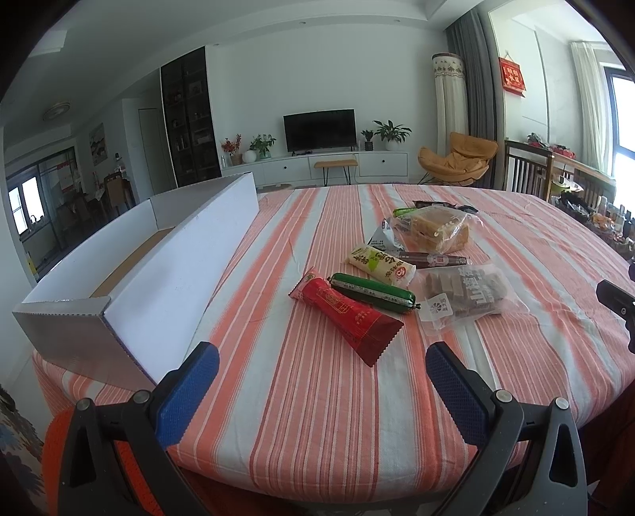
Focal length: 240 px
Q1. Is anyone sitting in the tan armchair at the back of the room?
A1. No, it is empty.

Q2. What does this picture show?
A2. It shows a pair of robot grippers in front of a cloth-covered table with packaged food and a white box, in a home living area.

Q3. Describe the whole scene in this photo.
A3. A table with a pink and white striped cloth holds several packaged food items and an open white box on the left. Two dark gripper arms with blue pads reach in from the bottom. Behind the table is a bright living room with a television on a white cabinet, potted plants and a tan chair.

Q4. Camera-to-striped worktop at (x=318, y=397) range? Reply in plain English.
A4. 16.5 centimeters or so.

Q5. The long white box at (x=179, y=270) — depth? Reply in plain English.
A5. I'd estimate 21.4 centimeters.

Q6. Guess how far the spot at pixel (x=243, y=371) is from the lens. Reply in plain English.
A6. 19.0 centimeters from the camera.

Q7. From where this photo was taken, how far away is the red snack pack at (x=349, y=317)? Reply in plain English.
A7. Looks like 20.0 centimeters.

